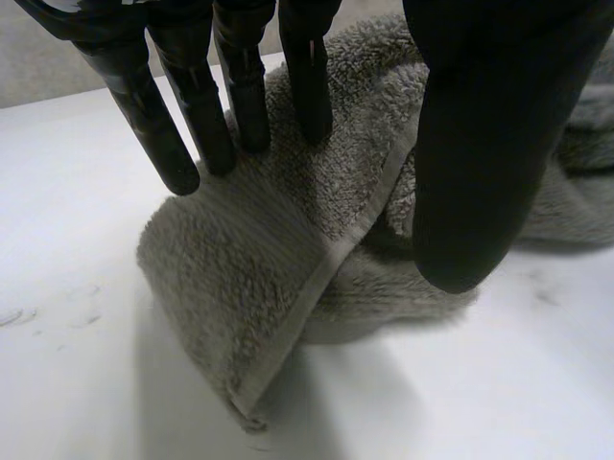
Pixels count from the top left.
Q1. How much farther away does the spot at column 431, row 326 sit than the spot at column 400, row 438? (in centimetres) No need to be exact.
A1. 4 cm

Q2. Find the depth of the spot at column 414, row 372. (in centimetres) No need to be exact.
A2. 16 cm

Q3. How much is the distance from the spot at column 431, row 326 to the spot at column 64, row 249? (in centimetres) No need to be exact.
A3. 24 cm

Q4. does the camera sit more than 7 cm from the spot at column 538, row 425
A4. yep

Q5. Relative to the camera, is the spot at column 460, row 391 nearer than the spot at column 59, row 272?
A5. yep

